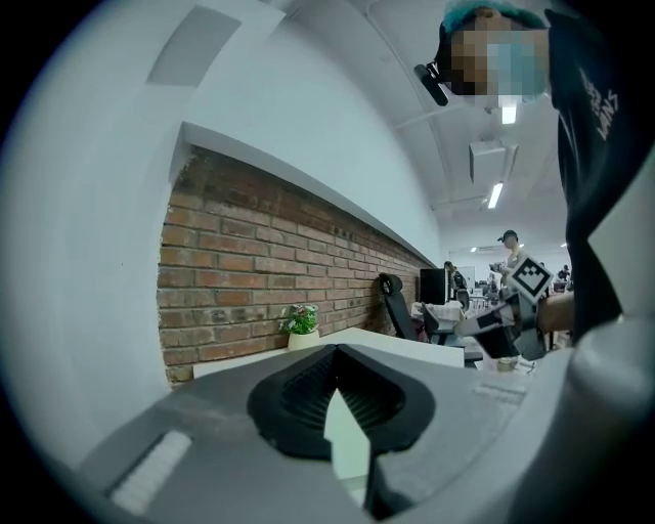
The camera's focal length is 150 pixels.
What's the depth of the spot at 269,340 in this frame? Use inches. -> 20.7 in.
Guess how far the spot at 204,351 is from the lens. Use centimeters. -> 35.6 cm.
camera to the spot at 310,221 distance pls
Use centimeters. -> 70.9 cm.
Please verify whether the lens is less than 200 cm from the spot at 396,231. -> Yes.
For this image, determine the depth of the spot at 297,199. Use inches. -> 25.8 in.
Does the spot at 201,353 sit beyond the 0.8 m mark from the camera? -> No.
